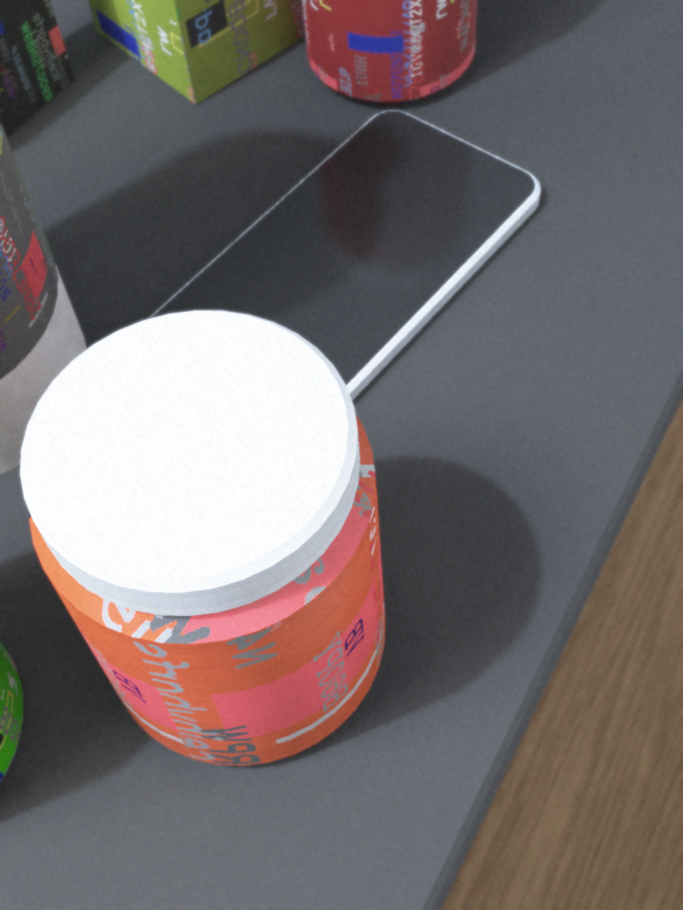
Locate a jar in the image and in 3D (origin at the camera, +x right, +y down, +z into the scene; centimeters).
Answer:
[212,530], at (-2.6, 1.6, 23.9)

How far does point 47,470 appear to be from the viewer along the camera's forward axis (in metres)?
0.249

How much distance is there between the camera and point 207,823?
0.312 m

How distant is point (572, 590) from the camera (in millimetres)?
343

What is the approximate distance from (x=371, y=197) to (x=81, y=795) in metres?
0.231

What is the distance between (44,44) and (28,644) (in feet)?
0.817

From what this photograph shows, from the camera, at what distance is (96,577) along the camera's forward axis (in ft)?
0.777

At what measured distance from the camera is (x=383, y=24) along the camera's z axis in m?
0.427

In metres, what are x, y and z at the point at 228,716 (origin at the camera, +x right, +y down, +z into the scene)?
(-0.028, 0.064, 0.283)

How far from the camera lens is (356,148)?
1.443 ft

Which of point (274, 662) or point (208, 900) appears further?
point (208, 900)

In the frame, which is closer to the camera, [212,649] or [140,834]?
[212,649]

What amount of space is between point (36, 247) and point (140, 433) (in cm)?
11.8

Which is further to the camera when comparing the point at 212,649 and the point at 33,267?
the point at 33,267

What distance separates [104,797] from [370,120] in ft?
0.884

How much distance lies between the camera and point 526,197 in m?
0.420

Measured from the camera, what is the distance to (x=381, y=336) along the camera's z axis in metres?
0.389

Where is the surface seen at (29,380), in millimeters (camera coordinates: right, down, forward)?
(-97, -23, 359)
